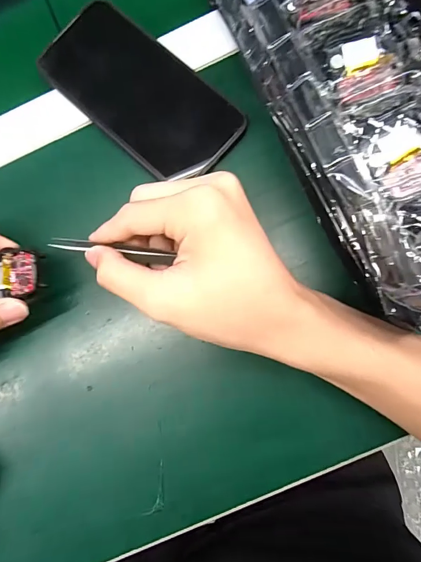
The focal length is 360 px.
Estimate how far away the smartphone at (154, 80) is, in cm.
27.5
